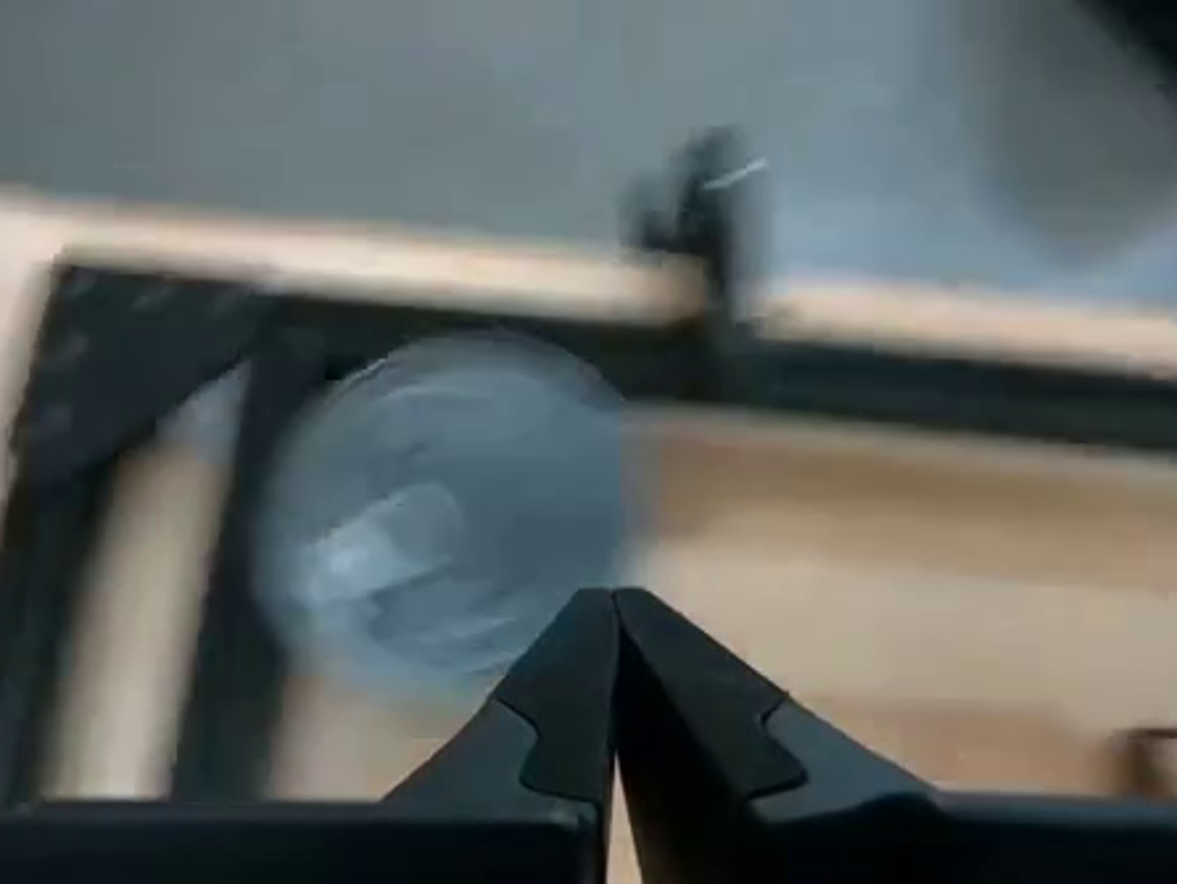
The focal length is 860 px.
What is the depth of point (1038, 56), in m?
0.994
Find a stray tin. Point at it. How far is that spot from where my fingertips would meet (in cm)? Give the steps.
Where the fingertips would meet: pixel (620, 632), depth ≈ 11.0 cm
Stray tin: pixel (439, 507), depth ≈ 21.8 cm
Ahead = object depth - fingertip depth = 21.8 - 11.0 = 10.8 cm
Right of the fingertips ≈ -3.6 cm
Down from the fingertips ≈ -1.3 cm
Straight-line distance = sqrt(ahead^2 + right^2 + down^2) = sqrt(10.8^2 + (-3.6)^2 + (-1.3)^2) = 11.5 cm
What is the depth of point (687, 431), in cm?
23.9
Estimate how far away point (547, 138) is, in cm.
99.4
